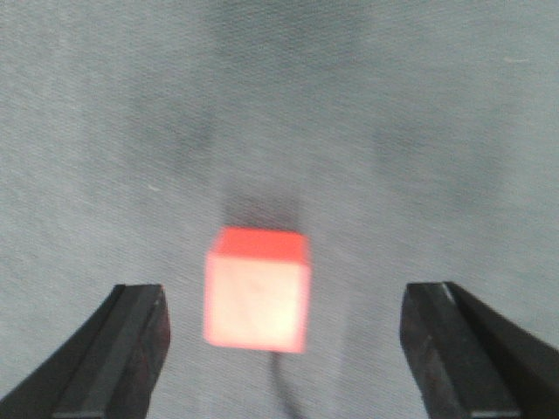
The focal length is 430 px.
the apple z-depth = No apple in view
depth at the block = 146 mm
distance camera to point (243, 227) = 180 mm
